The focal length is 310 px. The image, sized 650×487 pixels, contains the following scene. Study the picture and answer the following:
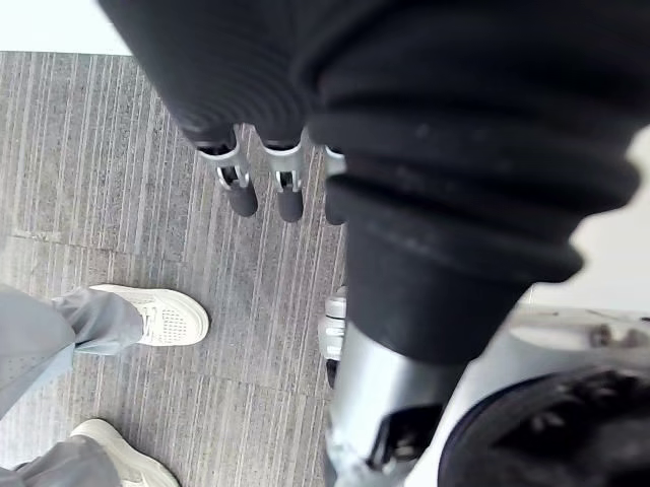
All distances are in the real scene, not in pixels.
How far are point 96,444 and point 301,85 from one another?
0.724m

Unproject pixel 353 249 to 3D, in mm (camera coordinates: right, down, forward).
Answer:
(4, -1, 63)

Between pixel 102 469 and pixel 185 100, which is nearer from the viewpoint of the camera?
pixel 185 100

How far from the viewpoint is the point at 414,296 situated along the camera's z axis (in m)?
0.056

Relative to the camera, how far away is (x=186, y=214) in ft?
1.809

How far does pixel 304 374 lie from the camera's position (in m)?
0.549

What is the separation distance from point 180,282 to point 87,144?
0.999 feet

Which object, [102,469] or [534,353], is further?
[102,469]

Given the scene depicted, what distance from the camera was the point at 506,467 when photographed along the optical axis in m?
0.079

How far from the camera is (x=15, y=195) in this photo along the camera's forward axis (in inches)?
22.42

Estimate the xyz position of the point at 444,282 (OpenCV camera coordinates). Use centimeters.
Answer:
(1.9, 0.5, 5.4)

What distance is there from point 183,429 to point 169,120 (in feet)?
1.868

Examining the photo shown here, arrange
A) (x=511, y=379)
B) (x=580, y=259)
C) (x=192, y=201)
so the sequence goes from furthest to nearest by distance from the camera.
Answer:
(x=192, y=201) → (x=511, y=379) → (x=580, y=259)

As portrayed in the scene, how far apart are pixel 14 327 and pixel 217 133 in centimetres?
42.5

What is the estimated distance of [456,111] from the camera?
0.051 m

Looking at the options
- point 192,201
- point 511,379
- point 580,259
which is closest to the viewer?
point 580,259

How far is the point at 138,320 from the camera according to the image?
49.8 centimetres

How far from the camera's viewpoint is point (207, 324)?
1.798 feet

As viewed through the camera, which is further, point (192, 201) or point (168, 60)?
point (192, 201)

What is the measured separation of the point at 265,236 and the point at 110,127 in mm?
349

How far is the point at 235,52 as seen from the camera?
63 millimetres

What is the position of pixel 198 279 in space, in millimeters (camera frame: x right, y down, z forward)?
(-250, 50, 554)

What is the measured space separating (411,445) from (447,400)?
0.050ft
